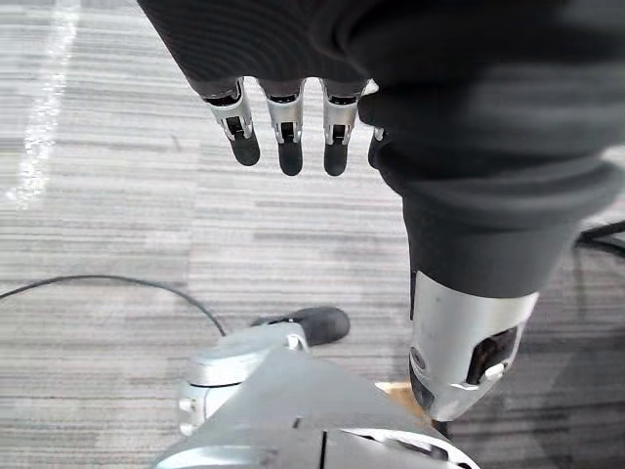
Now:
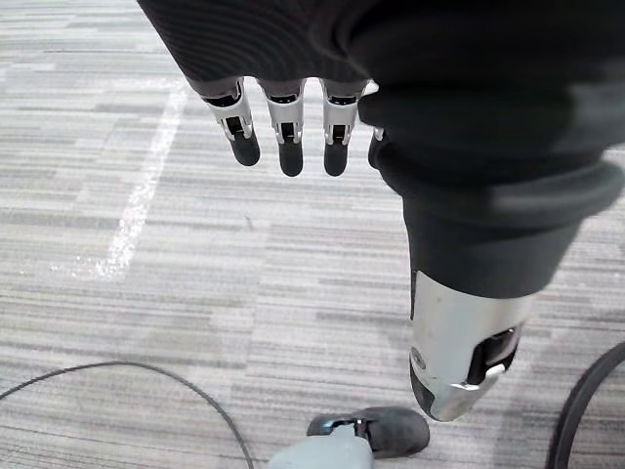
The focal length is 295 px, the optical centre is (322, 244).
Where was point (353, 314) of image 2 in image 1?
[287, 232]
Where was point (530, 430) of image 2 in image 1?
hidden
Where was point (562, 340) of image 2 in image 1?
hidden
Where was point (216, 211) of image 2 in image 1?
[136, 129]
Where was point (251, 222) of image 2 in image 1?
[178, 141]
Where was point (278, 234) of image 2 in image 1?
[210, 155]
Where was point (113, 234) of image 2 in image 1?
[19, 158]
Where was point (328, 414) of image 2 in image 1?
[265, 318]
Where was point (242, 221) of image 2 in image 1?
[168, 140]
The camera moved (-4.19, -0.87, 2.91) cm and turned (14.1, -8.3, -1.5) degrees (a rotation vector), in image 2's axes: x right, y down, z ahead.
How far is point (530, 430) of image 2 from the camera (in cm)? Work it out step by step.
In image 1: hidden, so can't triangulate
Estimated depth ~ 46.2 cm
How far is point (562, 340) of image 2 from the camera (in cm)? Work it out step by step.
In image 1: hidden, so can't triangulate
Estimated depth ~ 51.6 cm
